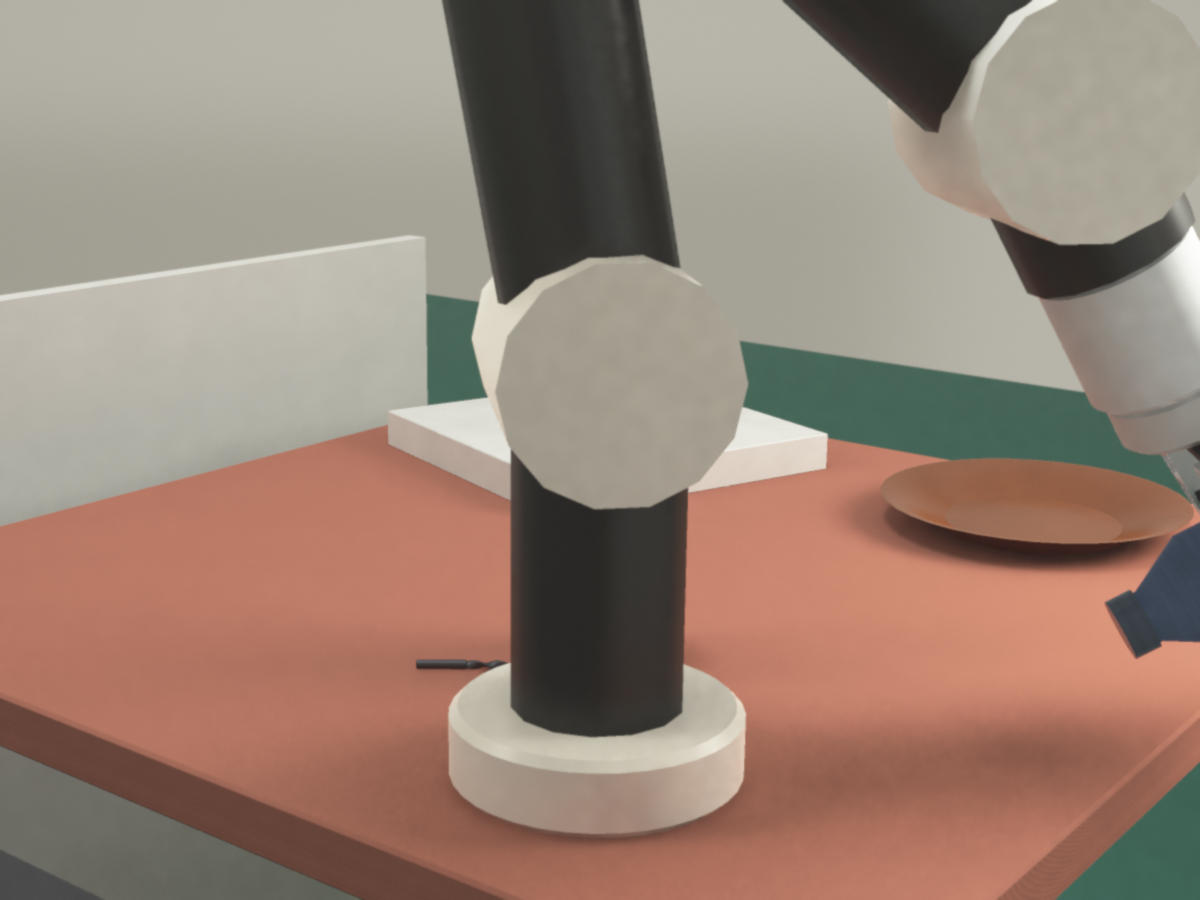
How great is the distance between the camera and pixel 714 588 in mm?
1060

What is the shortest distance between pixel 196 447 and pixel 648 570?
2.628ft

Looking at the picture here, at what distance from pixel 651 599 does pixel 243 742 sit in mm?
218

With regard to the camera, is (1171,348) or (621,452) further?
(1171,348)

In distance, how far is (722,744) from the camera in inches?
30.09

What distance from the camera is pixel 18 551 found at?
1.11 metres

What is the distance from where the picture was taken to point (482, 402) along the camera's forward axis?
1400 millimetres

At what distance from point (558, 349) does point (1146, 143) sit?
24.8 centimetres

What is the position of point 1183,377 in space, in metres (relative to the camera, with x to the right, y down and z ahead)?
(0.248, -0.031, 0.765)

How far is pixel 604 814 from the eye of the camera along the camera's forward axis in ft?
2.43

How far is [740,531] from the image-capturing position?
117.1 cm

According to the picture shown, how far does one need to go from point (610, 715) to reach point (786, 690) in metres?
0.17

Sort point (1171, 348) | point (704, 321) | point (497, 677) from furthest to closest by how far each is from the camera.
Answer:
point (497, 677)
point (1171, 348)
point (704, 321)

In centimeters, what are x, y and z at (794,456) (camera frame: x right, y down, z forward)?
(14.1, 0.5, 130.4)

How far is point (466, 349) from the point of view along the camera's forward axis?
609.8cm

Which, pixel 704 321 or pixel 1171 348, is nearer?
pixel 704 321

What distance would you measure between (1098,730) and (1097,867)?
71.45 inches

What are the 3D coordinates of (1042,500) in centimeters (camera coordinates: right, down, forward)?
(30.4, 3.5, 123.6)

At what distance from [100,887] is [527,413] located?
924 millimetres

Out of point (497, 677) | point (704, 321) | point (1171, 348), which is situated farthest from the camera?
point (497, 677)

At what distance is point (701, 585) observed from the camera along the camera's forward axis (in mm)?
1065

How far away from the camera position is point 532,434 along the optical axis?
0.71 m
